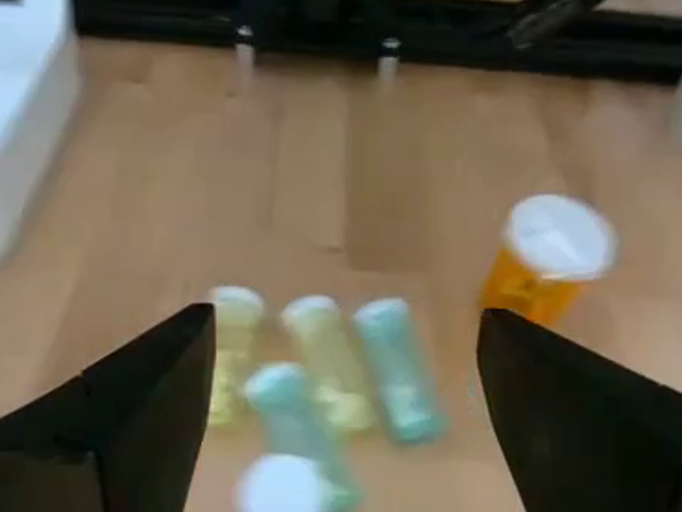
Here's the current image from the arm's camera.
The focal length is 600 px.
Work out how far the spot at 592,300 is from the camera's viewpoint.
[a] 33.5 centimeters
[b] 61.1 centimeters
a
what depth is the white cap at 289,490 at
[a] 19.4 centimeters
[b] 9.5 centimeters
a
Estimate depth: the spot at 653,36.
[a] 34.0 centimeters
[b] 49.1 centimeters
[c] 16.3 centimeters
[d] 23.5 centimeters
b
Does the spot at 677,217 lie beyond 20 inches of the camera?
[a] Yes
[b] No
b
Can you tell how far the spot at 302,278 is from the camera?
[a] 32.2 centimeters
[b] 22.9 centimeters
a
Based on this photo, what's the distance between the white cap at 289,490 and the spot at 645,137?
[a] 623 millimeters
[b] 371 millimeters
b
